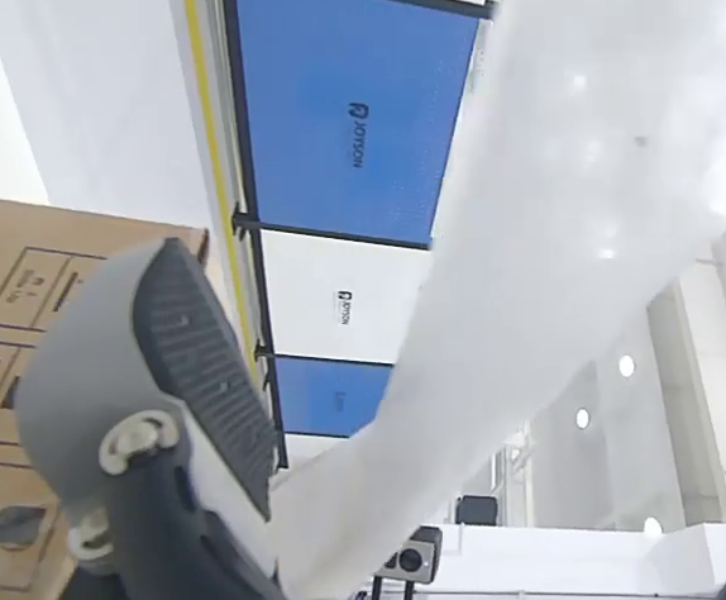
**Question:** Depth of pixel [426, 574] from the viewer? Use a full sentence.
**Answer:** The estimated depth of pixel [426, 574] from the camera is 0.46m.

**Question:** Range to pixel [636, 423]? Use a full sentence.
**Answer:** The camera is separated from pixel [636, 423] by 5.94m.

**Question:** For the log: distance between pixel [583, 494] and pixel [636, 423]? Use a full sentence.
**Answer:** The actual distance between pixel [583, 494] and pixel [636, 423] is close to 1.02m.

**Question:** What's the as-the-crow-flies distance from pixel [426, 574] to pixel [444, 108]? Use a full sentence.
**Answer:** distance from pixel [426, 574] to pixel [444, 108] is roughly 2.43m

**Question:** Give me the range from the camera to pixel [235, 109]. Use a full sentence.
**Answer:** From the lens, pixel [235, 109] is about 2.84m away.

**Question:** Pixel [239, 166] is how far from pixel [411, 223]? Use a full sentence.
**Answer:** A string stretched from pixel [411, 223] to pixel [239, 166] would measure 0.91m.

